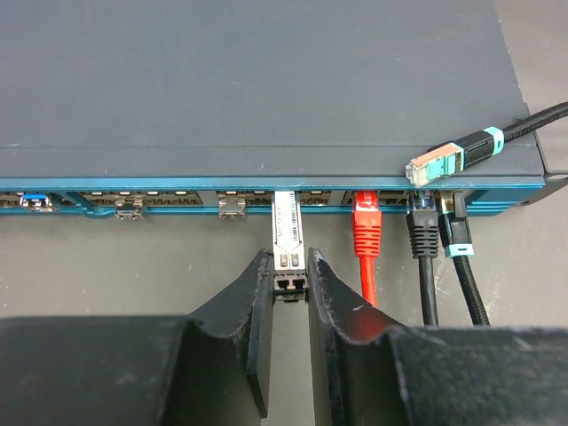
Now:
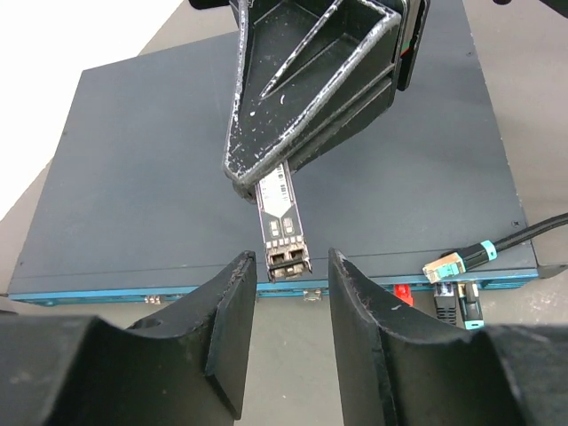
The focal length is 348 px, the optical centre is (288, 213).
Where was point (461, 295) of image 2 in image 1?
[446, 212]
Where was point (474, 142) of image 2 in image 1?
[464, 22]
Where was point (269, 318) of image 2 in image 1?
[163, 246]
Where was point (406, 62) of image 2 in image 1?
moved
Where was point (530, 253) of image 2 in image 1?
[536, 152]
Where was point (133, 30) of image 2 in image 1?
out of view
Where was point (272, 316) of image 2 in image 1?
[169, 244]
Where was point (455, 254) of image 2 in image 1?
[452, 144]
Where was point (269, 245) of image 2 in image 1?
moved
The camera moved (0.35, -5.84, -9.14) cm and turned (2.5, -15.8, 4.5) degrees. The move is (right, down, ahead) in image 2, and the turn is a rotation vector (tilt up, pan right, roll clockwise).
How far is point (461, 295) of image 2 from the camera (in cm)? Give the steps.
Same point in image 1: (446, 212)
Lens distortion: small
With the camera's turn undone = (446, 212) rotated by (-2.5, 15.8, -4.5) degrees = (582, 209)
Disparity in x = 582 - 461 = 121 px
Pixels from centre = 582 - 288 = 294 px
Depth = (focal length * move right - pixels from centre * move ahead) / disparity = (348 * 0.35 - 294 * (-9.14)) / 121 = (121.8 - (-2687.16)) / 121 = 2808.96 / 121 = 23.2 cm
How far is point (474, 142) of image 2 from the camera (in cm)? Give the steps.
Same point in image 1: (464, 22)
Lens distortion: small
With the camera's turn undone = (464, 22) rotated by (-2.5, 15.8, -4.5) degrees = (581, -14)
Disparity in y = -14 - 142 = -156 px
Pixels from centre = -14 - 213 = -227 px
Depth = (focal length * move down - pixels from centre * move ahead) / disparity = (348 * (-5.84) - (-227) * (-9.14)) / (-156) = (-2032.32 - 2074.78) / (-156) = -4107.1 / (-156) = 26.3 cm
